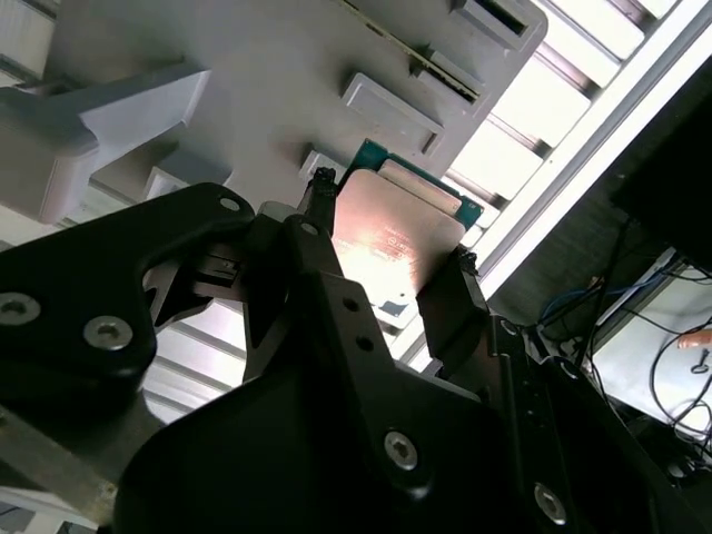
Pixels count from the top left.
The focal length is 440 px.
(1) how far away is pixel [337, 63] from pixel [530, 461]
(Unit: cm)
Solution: Taking depth into account, pixel [530, 461] and pixel [337, 63] are 21.6 cm apart.
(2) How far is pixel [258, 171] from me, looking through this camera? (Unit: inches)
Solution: Measured from the camera, pixel [258, 171] is 10.4 in away.
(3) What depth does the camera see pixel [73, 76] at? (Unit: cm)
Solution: The z-distance from the camera to pixel [73, 76] is 23.7 cm.
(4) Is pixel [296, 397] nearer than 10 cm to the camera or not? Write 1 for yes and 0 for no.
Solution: 1
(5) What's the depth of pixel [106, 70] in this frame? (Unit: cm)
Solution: From the viewpoint of this photo, pixel [106, 70] is 23.6 cm away.
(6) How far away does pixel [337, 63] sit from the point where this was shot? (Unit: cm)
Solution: The distance from the camera to pixel [337, 63] is 23.3 cm.
